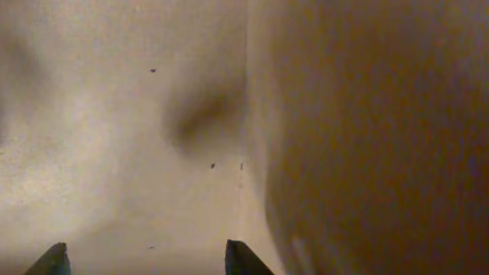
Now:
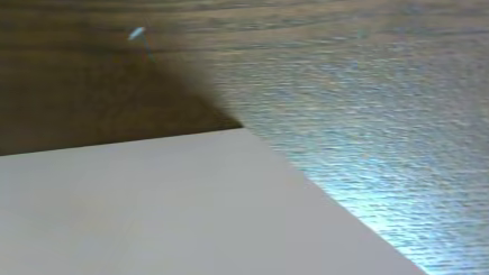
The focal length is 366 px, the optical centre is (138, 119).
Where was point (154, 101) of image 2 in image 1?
out of view
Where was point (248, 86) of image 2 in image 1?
out of view
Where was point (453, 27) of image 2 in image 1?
out of view
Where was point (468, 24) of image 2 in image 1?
out of view
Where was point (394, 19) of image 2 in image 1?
out of view
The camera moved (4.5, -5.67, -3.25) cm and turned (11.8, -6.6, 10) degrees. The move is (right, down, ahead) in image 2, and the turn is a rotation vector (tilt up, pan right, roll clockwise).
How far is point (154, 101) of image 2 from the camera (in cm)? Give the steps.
Same point in image 1: out of view, so can't triangulate
Depth ~ 13.3 cm
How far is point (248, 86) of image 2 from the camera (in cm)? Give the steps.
Same point in image 1: out of view, so can't triangulate
Depth ~ 13.2 cm
